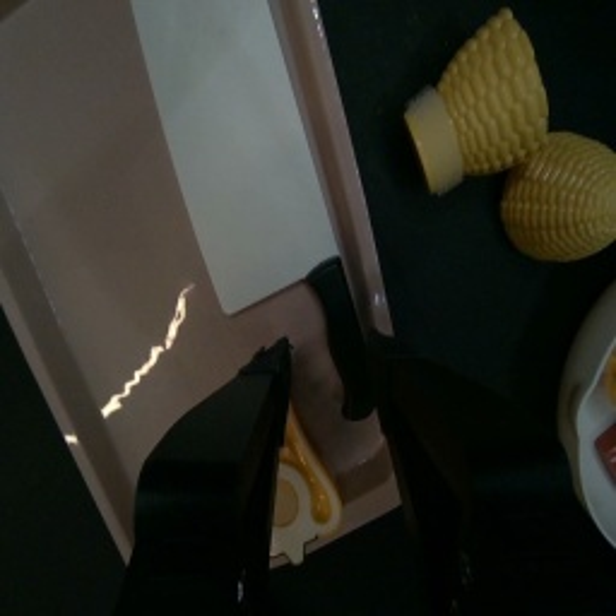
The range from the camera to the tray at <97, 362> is 0.163 m.
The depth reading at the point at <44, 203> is 0.150 m.
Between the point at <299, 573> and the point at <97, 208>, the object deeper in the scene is the point at <299, 573>.
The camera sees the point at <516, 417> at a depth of 0.082 m.
